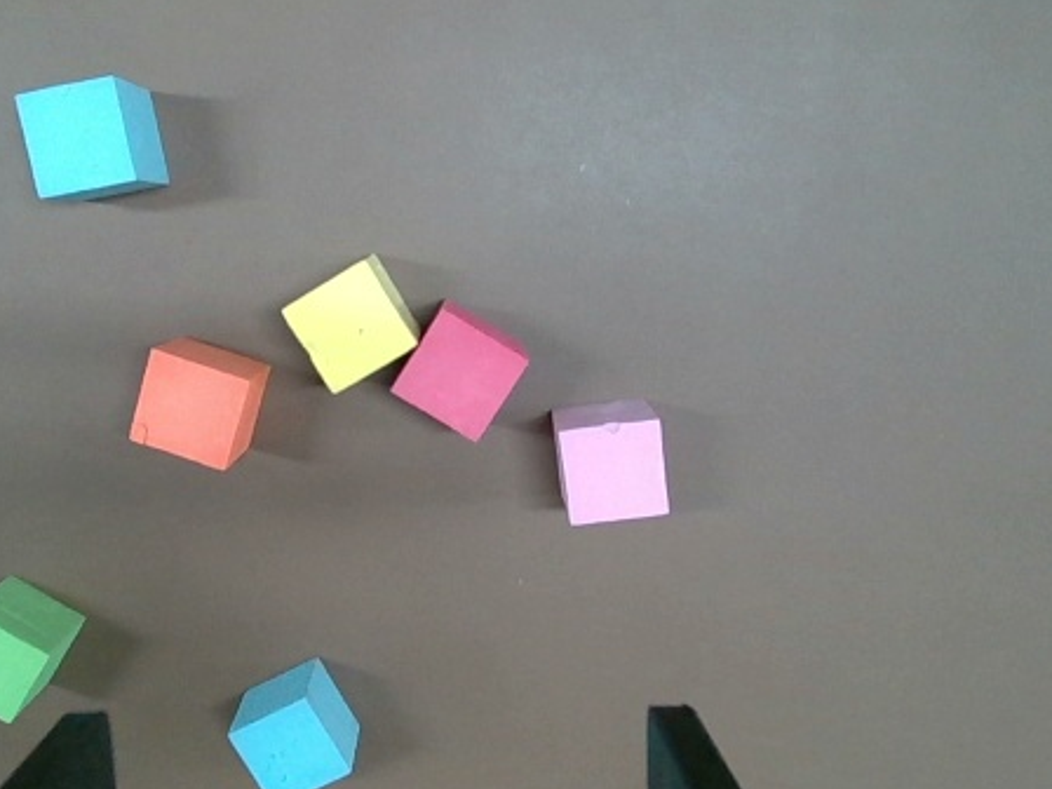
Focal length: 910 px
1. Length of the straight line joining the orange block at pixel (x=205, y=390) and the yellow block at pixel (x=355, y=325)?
9.9 cm
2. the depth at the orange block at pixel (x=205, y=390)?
53.8 cm
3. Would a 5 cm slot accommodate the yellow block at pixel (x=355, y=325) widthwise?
no
